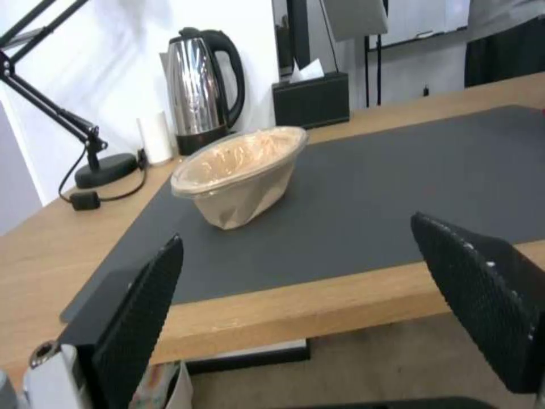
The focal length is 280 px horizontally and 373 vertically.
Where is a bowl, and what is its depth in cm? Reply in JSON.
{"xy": [233, 178], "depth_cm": 30.5}
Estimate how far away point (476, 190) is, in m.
0.336
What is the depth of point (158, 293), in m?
0.100
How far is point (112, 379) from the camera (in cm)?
7.5
